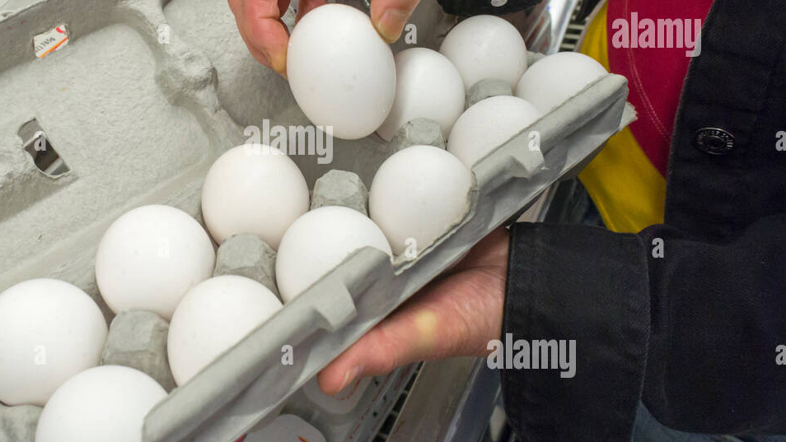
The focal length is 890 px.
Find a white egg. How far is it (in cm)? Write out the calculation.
Position in the image: (341, 71)
Edges: (319, 7), (363, 137)
Apparent span = √((363 − 319)² + (137 − 7)²) = 137 px
Actual span ≈ 6.1 cm
Depth = focal length × actual span / apparent span = 890 × 6.1 / 137 = 39.6 cm
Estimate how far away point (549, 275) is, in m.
0.370
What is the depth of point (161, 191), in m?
0.423
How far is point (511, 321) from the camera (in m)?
0.368
